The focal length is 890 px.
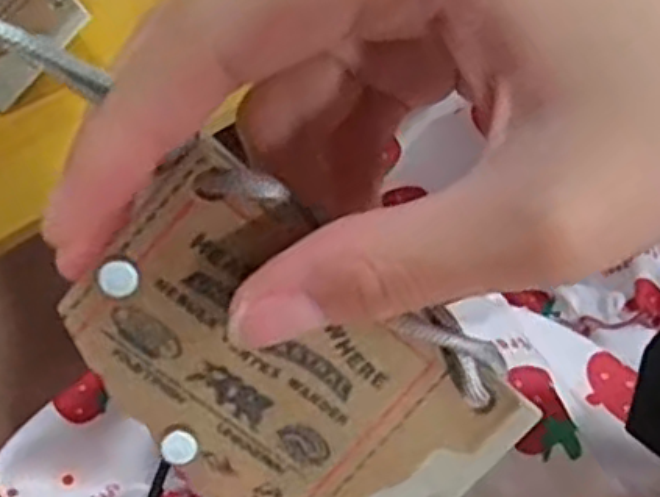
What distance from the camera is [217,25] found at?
0.445ft

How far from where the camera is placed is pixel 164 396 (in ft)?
0.559

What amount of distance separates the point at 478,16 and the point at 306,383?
2.97 inches

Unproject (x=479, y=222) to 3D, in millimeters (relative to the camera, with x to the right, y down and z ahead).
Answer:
(24, -4, 140)

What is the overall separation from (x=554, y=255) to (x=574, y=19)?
37 mm

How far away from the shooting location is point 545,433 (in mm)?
260

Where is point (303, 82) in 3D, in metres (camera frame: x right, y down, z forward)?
(-0.005, -0.032, 0.170)

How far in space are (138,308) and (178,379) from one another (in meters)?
0.016

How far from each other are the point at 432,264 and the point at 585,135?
32mm

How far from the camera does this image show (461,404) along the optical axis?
0.570ft

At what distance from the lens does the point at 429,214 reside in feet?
0.469

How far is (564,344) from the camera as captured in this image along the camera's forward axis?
0.991 ft

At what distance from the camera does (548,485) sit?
0.830 feet

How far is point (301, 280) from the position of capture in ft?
0.495

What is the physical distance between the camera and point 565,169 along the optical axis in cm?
13.7

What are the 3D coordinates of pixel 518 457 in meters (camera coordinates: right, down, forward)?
(0.056, 0.062, 0.261)

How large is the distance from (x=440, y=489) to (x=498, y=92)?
0.270 ft

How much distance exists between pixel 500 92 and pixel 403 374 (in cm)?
5.8
